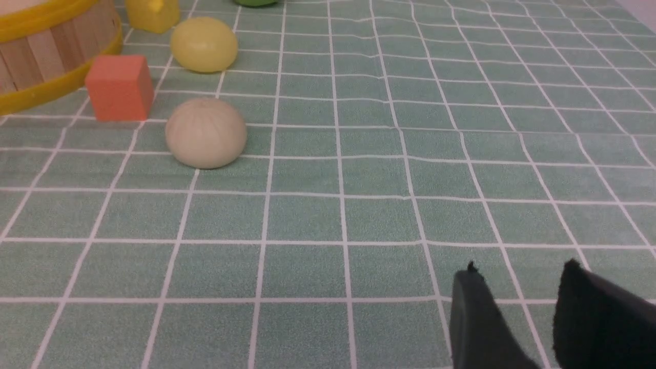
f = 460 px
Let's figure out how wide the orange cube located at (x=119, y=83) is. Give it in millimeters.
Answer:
46 mm
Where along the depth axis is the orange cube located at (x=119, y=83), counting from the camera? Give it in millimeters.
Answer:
330 mm
